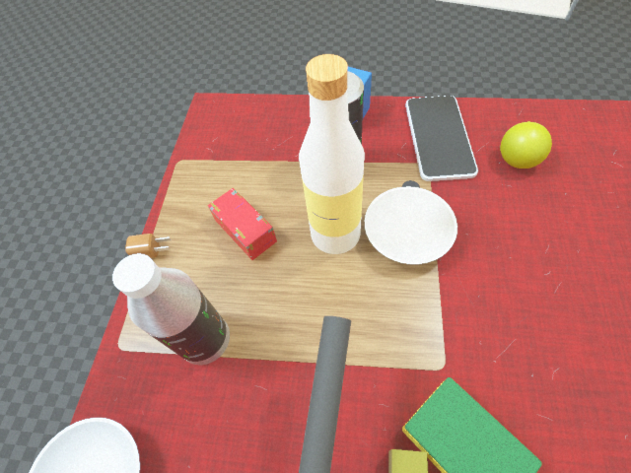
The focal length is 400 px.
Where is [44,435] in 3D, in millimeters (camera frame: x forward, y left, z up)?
(1057, 710, -522)

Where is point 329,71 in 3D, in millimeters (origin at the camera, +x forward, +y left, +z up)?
(288, -10, 118)

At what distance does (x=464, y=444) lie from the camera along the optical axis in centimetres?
34.2

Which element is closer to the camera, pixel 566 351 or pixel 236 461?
pixel 236 461

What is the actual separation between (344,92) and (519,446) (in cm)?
32.4

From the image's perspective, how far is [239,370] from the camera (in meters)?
0.41

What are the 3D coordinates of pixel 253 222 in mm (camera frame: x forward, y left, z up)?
(463, 71, 16)

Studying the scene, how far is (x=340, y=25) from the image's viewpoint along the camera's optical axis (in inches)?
73.87

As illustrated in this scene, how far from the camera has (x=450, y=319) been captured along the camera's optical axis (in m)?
0.43

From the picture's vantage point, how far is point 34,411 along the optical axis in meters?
1.09

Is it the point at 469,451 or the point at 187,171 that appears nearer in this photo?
the point at 469,451

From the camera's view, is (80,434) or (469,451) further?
(80,434)

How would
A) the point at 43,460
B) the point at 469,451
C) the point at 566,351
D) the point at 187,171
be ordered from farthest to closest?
1. the point at 187,171
2. the point at 566,351
3. the point at 43,460
4. the point at 469,451

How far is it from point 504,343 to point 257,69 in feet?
5.40

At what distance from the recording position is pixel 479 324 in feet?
1.38

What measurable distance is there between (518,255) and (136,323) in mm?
400

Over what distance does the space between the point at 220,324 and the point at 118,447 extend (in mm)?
146

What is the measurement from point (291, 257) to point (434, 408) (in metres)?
0.22

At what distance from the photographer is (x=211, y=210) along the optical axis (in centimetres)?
47.9

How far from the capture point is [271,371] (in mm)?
412

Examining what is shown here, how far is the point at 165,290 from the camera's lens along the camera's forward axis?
307mm

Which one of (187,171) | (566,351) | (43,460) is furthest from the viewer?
(187,171)

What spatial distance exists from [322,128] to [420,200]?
0.21 meters
